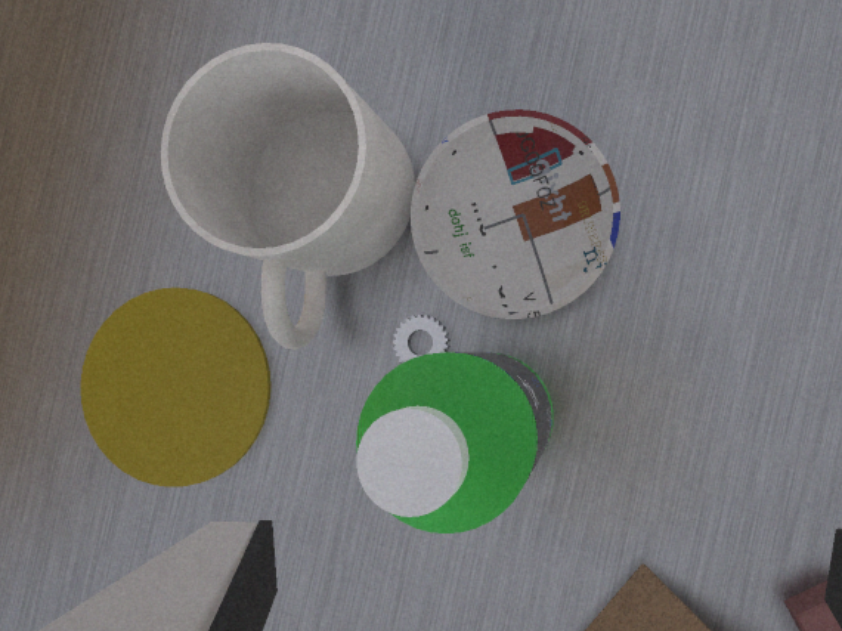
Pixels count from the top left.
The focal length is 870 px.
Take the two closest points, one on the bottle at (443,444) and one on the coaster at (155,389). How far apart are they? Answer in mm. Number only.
80
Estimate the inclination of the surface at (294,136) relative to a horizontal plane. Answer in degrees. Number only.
0
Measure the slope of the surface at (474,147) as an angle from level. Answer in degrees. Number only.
43
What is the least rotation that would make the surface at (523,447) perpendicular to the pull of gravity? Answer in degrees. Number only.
64
